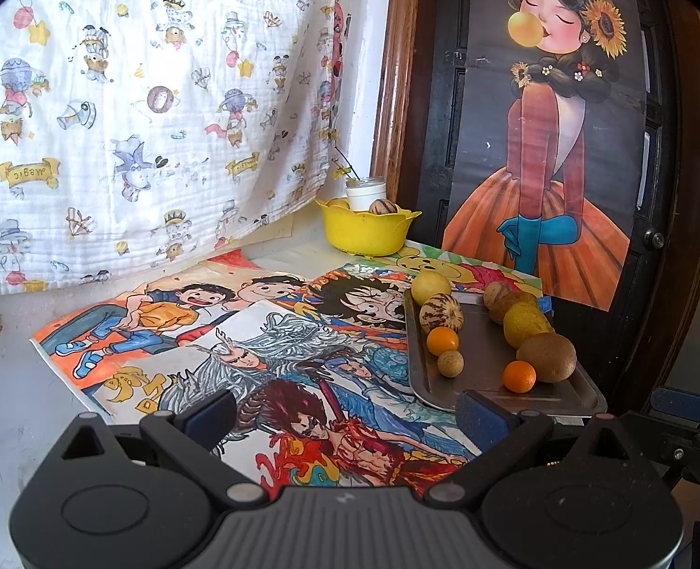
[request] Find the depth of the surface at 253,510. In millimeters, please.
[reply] Maybe 50mm.
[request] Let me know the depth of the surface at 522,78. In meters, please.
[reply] Estimated at 0.787m.
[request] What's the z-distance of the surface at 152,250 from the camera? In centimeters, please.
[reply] Estimated at 36.0cm.
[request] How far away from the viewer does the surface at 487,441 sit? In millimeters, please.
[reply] 102mm or so.
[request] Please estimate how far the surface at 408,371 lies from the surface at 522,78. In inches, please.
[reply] Roughly 37.9in in a straight line.
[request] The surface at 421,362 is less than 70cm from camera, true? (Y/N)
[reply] Y
